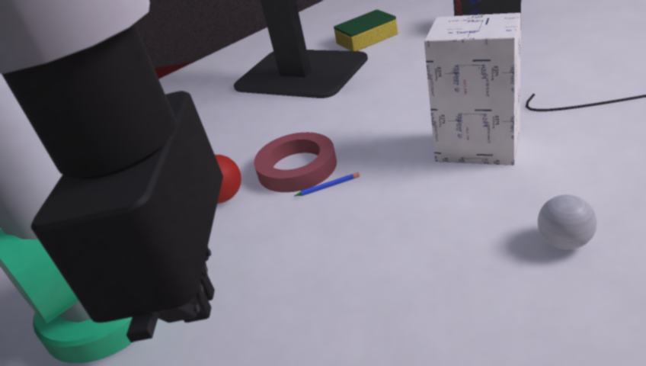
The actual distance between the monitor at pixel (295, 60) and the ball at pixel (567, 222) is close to 60 cm.
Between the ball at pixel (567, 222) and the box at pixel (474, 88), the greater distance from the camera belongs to the box.
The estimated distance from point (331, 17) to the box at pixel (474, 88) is 68 cm.
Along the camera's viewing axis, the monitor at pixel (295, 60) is 103 cm out.
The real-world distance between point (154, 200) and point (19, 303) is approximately 56 cm.
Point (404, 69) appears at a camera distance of 102 cm.
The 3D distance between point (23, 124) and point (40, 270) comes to 13 cm.
